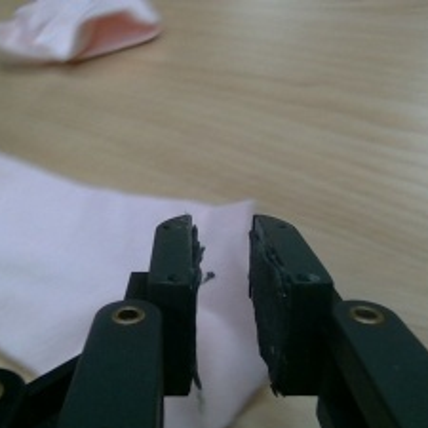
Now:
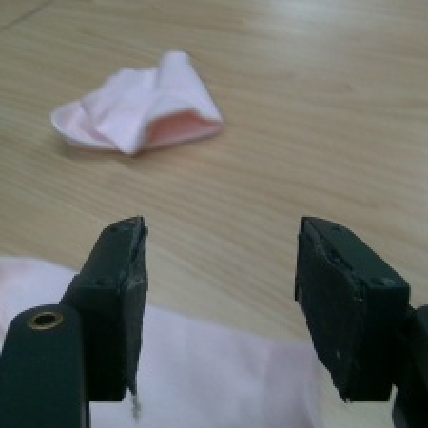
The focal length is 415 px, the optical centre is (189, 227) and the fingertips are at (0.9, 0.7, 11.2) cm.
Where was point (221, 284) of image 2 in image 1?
[156, 164]
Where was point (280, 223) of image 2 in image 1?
[218, 108]
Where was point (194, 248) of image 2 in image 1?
[131, 138]
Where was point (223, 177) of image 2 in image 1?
[161, 75]
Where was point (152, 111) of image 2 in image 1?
[87, 15]
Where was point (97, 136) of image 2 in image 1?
[35, 50]
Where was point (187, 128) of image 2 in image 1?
[125, 35]
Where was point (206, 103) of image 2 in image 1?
[144, 6]
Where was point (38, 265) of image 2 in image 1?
out of view
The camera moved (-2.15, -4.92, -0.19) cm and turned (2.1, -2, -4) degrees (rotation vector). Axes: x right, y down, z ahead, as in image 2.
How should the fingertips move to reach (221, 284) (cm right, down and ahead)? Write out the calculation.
In image 1: (156, 164)
Lens distortion: small
Corrected for the turn = (156, 164) rotated by (-2.1, 2, 4) degrees = (175, 178)
Parallax in y = 178 − 284 = -106 px
Pixels from centre = 178 − 227 = -49 px
Depth = (focal length × move down − pixels from centre × move ahead) ÷ parallax = (415 × (-4.92) − (-49) × (-0.19)) ÷ (-106) = (-2041.8 − 9.31) ÷ (-106) = -2051.11 ÷ (-106) = 19.4 cm
Right of the camera = (x − centre x) × depth ÷ focal length = (221 − 189) × 19.4 ÷ 415 = 1.5 cm
Down from the camera = (y − centre y) × depth ÷ focal length = (284 − 227) × 19.4 ÷ 415 = 2.7 cm
Offset = (right, down, depth) − fingertips = (1.5, 2.7, 19.4) − (0.9, 0.7, 11.2) = (0.6, 2.0, 8.2) cm
Between the fingers? no
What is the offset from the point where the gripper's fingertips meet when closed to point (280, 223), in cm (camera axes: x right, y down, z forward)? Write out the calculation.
In image 1: (218, 108)
Lens distortion: small
Corrected for the turn = (218, 108) rotated by (-2.1, 2, 4) degrees = (240, 127)
Parallax in y = 127 − 223 = -96 px
Pixels from centre = 127 − 227 = -100 px
Depth = (focal length × move down − pixels from centre × move ahead) ÷ parallax = (415 × (-4.92) − (-100) × (-0.19)) ÷ (-96) = (-2041.8 − 19) ÷ (-96) = -2060.8 ÷ (-96) = 21.5 cm
Right of the camera = (x − centre x) × depth ÷ focal length = (280 − 189) × 21.5 ÷ 415 = 4.7 cm
Down from the camera = (y − centre y) × depth ÷ focal length = (223 − 227) × 21.5 ÷ 415 = -0.2 cm
Offset = (right, down, depth) − fingertips = (4.7, -0.2, 21.5) − (0.9, 0.7, 11.2) = (3.8, -0.9, 10.3) cm
Between the fingers? no
